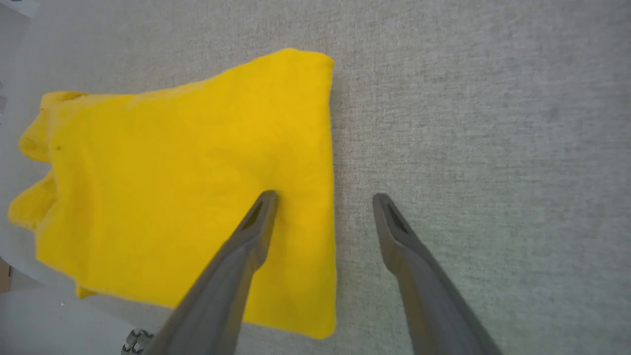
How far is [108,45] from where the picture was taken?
201 millimetres

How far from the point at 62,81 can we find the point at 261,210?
0.967ft

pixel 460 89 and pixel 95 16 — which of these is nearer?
pixel 460 89

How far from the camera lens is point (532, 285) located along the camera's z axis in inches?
3.32

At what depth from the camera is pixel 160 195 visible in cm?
13.3

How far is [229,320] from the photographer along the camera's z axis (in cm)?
6.0

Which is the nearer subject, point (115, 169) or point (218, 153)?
point (218, 153)

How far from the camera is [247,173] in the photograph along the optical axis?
0.385 feet

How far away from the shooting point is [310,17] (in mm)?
125

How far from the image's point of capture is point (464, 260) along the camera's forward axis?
0.093 metres

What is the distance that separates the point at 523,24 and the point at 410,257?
9.8 centimetres

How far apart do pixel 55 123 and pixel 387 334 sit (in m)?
0.225

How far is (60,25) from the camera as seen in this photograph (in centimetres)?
26.8

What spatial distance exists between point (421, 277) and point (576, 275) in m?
0.062

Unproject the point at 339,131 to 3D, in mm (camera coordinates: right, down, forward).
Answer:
(11, -22, 114)

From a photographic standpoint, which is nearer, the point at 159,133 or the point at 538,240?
the point at 538,240

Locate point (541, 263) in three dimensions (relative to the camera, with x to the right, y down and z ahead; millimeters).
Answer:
(80, 30, 84)

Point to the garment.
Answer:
(172,187)
